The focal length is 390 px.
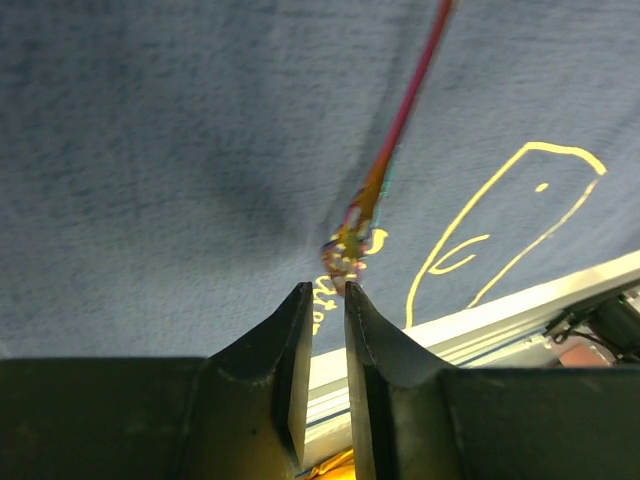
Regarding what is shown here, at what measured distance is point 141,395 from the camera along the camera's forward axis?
0.032m

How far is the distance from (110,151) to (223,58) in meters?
0.034

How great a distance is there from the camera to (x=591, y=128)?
177 millimetres

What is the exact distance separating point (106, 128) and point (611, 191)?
0.285m

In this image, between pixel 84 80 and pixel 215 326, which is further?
pixel 215 326

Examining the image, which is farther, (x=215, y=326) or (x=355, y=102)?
(x=215, y=326)

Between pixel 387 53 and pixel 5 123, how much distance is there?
8.8 centimetres

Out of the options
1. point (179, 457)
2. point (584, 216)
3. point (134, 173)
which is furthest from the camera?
point (584, 216)

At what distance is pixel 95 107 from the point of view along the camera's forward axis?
82 mm

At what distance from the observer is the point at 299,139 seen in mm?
112

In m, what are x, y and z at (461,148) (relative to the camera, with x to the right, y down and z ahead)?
(0.052, -0.035, 0.147)

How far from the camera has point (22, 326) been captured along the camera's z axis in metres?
0.121

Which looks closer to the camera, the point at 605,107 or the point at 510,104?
the point at 510,104

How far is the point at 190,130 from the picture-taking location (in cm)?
9.5

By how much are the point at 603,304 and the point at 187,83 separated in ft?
2.021

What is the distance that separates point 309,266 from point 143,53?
10.5cm

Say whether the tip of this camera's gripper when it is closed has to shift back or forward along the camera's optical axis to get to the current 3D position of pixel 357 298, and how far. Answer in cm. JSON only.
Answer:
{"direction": "back", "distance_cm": 2.8}

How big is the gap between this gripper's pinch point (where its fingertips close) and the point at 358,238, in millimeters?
26

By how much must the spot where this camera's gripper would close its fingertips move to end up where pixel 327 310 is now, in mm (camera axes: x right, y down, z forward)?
(0, 17, 56)

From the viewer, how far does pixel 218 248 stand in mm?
133

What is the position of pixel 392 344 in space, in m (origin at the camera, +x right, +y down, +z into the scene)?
(0.015, 0.023, 0.086)

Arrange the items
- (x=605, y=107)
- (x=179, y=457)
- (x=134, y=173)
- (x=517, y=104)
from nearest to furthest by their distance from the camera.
(x=179, y=457)
(x=134, y=173)
(x=517, y=104)
(x=605, y=107)

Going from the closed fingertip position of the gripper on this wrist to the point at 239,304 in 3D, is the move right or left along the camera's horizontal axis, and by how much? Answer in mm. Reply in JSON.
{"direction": "left", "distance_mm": 37}

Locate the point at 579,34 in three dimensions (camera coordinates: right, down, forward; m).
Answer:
(0.084, -0.068, 0.127)

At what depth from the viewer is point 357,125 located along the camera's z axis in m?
0.117

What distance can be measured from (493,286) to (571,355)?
62.5 centimetres

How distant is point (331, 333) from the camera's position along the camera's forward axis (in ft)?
0.749
